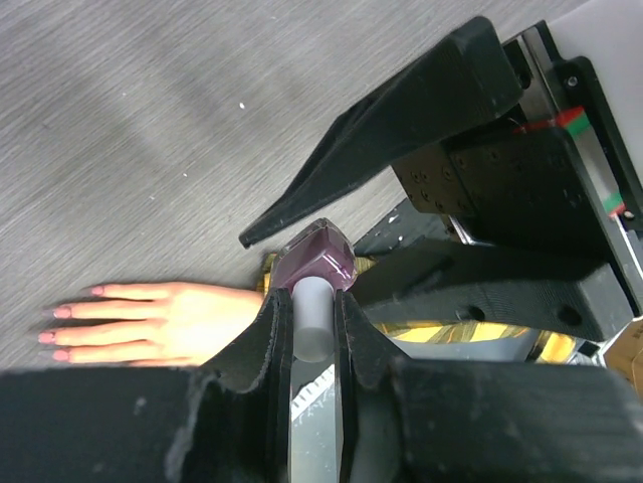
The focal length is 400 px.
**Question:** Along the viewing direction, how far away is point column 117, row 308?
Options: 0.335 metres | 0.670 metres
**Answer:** 0.335 metres

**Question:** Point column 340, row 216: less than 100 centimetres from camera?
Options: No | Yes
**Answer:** Yes

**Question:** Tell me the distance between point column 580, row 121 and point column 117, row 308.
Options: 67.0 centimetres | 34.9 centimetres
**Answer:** 34.9 centimetres

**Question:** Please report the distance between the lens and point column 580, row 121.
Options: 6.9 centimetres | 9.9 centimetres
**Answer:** 9.9 centimetres

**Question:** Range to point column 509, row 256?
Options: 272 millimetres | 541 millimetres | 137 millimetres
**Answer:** 137 millimetres

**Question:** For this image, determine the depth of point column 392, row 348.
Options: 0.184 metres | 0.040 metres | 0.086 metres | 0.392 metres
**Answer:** 0.086 metres

